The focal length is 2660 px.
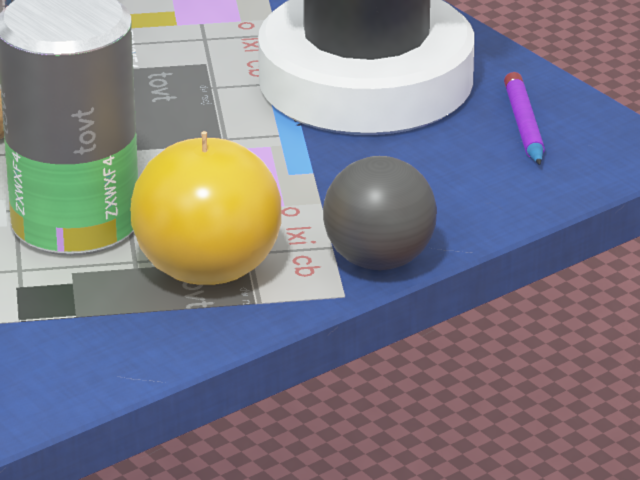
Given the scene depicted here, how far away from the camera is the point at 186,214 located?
1275 millimetres

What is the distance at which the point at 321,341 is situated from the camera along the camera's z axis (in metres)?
1.291

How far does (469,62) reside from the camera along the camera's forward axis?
1459mm

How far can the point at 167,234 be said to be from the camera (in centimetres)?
128.0

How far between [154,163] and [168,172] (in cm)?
1.5

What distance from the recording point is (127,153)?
1.325m

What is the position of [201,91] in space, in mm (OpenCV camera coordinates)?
(-66, -83, 1483)

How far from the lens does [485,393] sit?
89.69 inches

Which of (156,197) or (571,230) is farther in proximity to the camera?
(571,230)

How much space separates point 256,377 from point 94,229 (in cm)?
12.3

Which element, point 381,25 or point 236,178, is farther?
point 381,25

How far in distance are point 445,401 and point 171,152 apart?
1005 millimetres

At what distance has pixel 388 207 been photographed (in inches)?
50.88

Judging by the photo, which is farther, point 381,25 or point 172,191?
point 381,25

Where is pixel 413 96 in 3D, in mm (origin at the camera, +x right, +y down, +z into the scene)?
(50, -77, 1431)

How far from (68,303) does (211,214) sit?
0.089 meters

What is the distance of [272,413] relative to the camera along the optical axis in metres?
2.254

